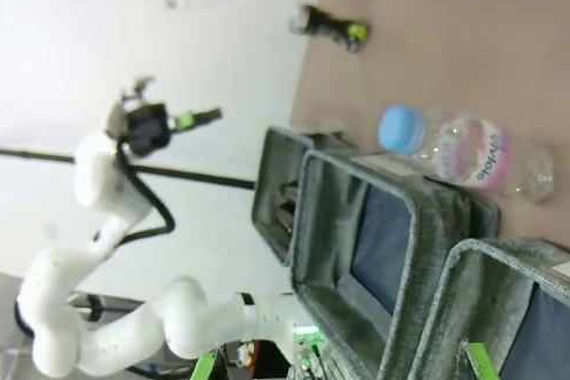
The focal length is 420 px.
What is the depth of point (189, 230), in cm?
162.6
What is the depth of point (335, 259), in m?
0.68
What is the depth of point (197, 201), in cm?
155.0
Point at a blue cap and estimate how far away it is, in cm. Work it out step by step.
Position in the image: (403, 124)
Endpoints: (396, 152), (407, 107)
Size in pixels = √((407 - 396)² + (152 - 107)²) = 46 px
Actual size ≈ 3.2 cm
Depth = focal length × actual size / size in pixels = 420 × 3.2 / 46 = 29.2 cm
